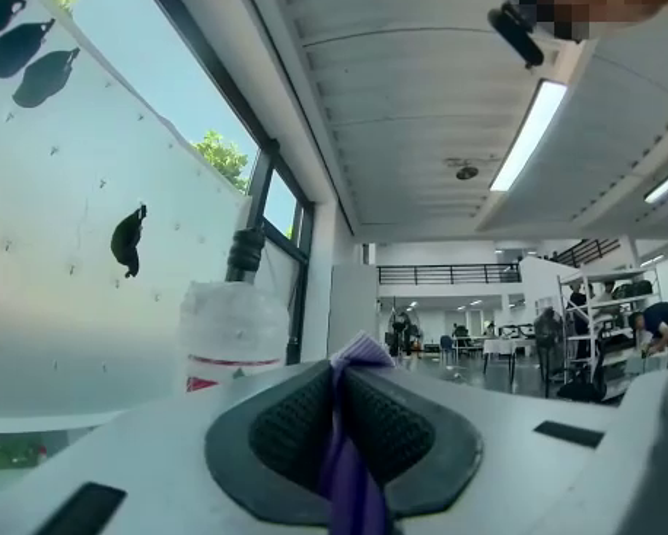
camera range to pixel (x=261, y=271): 151 centimetres
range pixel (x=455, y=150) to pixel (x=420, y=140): 39 centimetres
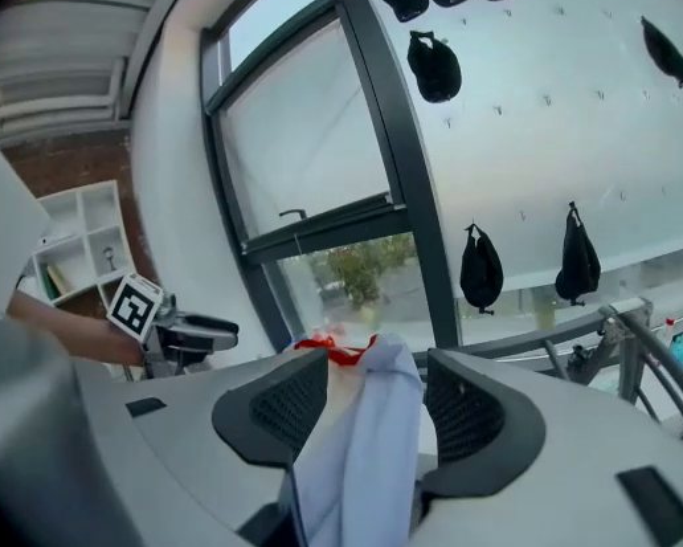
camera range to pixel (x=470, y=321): 62 centimetres
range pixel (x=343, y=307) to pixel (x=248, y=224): 62 centimetres
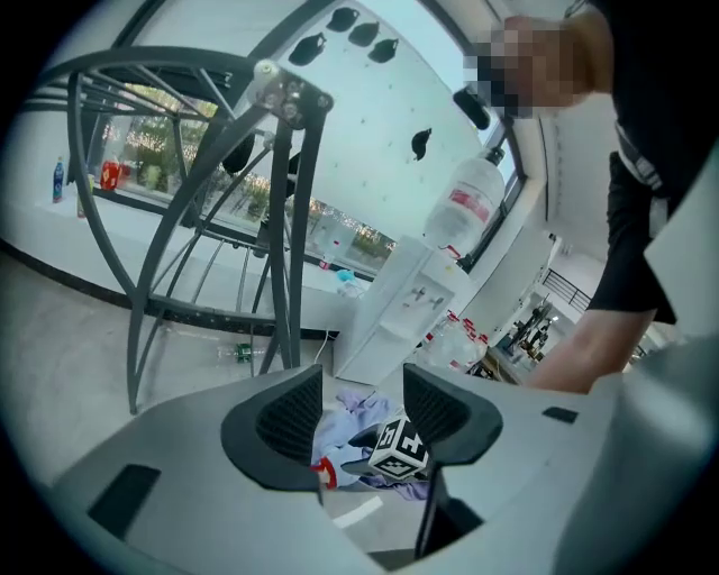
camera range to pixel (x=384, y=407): 55 centimetres
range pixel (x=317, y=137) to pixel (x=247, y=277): 67 centimetres
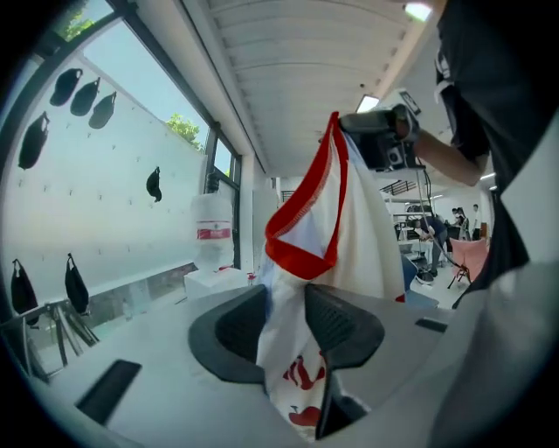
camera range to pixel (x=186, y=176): 113 centimetres
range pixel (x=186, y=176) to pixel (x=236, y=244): 148 centimetres
